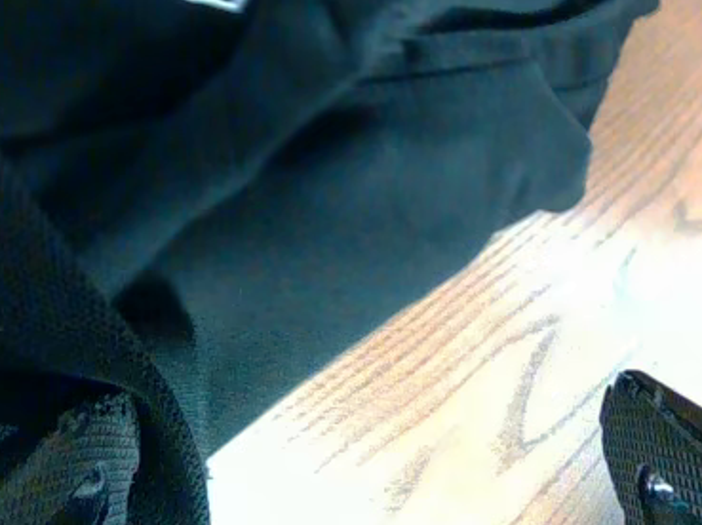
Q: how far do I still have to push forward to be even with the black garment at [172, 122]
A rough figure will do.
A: 4 cm more.
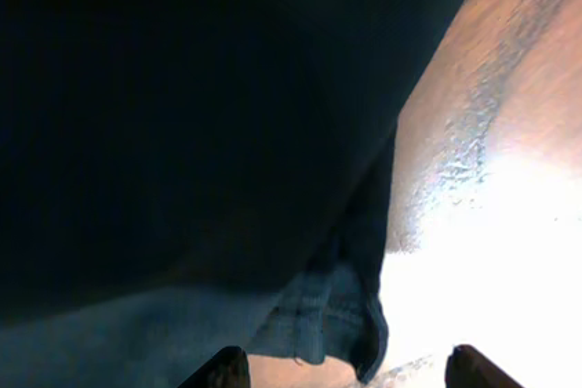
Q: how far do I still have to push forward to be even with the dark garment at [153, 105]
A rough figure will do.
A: 4 cm more.
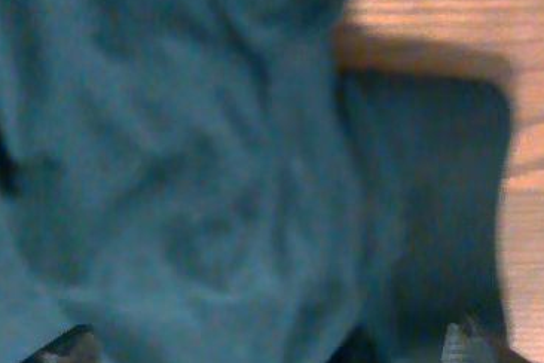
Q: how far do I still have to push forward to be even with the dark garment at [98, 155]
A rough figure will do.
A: 16 cm more.
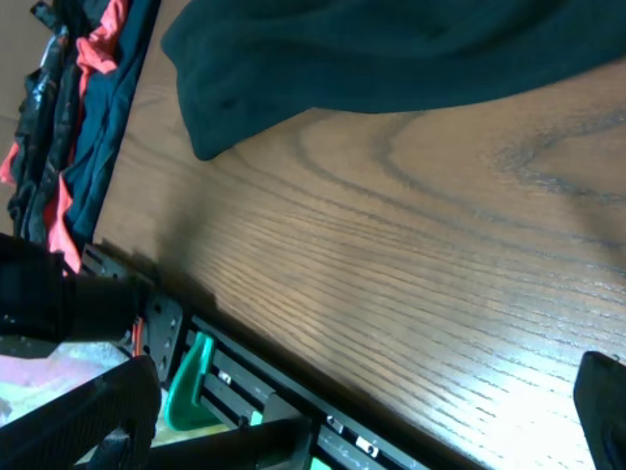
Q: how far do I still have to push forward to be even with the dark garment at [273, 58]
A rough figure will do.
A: 29 cm more.
